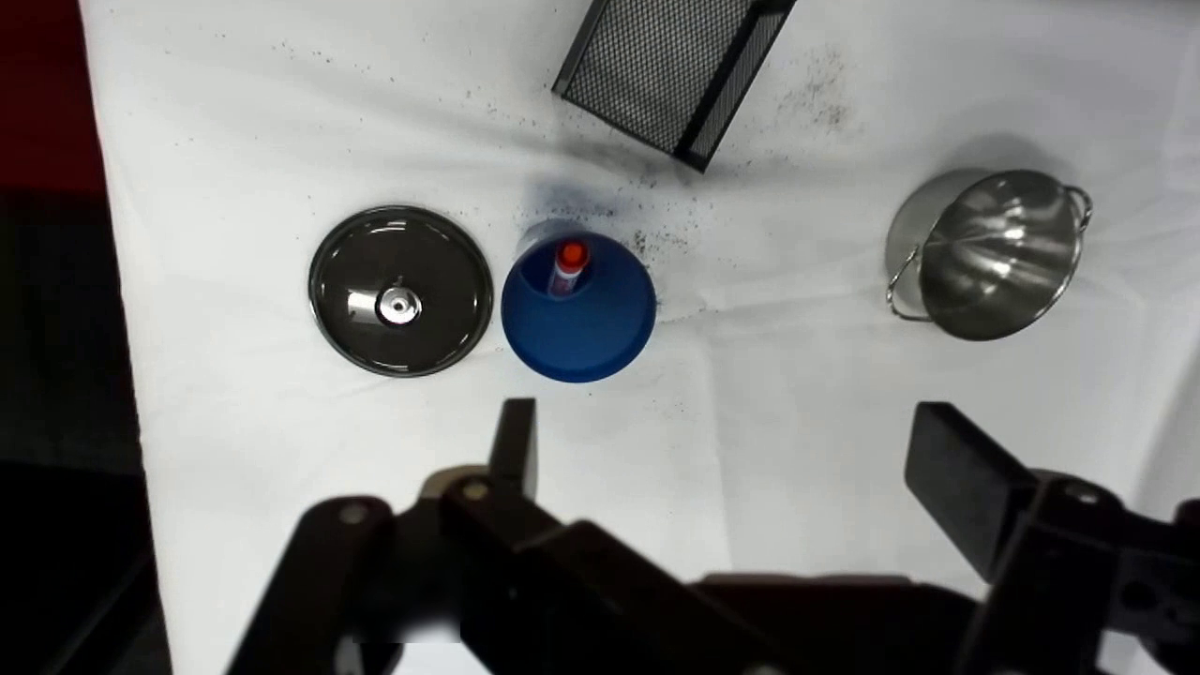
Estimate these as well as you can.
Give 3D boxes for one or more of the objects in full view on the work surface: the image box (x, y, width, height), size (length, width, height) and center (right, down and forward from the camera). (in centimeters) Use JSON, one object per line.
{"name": "silver metal bucket", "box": [885, 169, 207, 171], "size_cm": [15.0, 12.6, 4.8], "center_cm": [28.5, -6.0, 50.6]}

